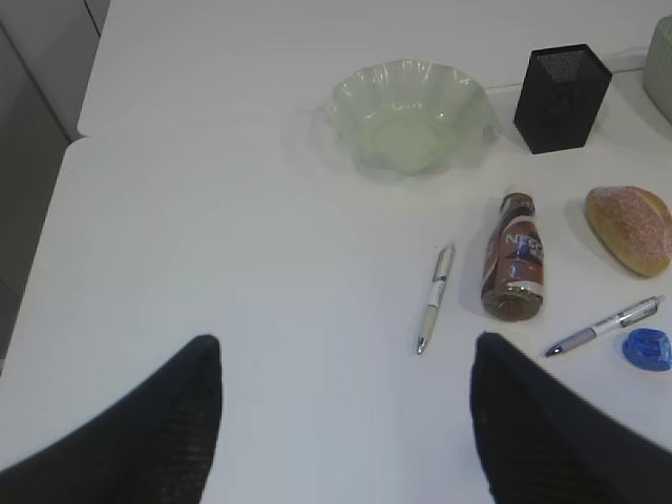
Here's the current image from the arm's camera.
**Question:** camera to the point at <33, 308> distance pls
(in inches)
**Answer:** Approximately 22.4in.

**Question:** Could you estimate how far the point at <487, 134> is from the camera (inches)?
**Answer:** Maybe 26.0in.

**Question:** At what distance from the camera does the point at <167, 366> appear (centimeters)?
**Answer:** Somewhere near 10.1cm.

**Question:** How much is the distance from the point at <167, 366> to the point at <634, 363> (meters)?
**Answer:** Looks like 0.513m.

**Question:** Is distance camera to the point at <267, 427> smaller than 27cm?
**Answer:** No.

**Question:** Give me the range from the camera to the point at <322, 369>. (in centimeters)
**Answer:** Looks like 50.6cm.

